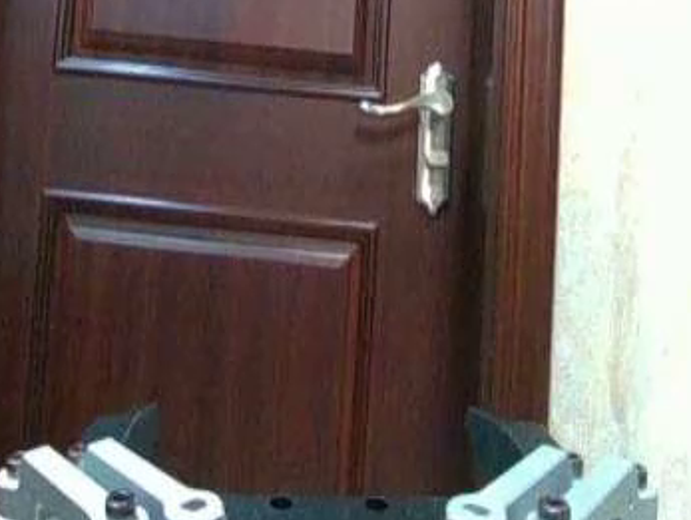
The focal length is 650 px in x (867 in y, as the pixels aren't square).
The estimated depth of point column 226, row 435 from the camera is 0.820 m.
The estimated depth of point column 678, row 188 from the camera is 0.778 m.
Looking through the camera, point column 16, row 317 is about 0.798 m away.
